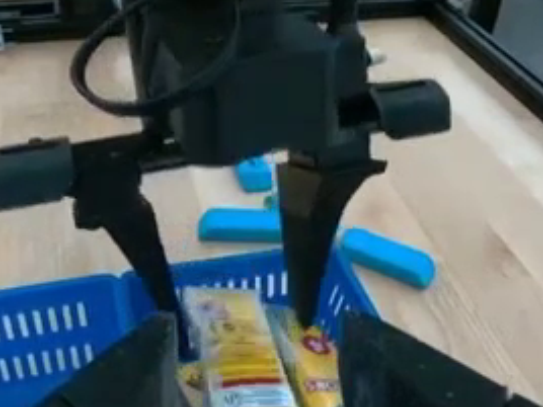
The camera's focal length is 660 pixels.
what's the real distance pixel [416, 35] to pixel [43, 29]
39.0 centimeters
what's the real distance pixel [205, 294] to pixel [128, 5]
14.2 centimeters
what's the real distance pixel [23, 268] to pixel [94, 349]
9.8 centimeters
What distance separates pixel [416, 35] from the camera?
72.0 centimeters
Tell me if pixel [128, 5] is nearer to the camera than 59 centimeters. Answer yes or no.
Yes
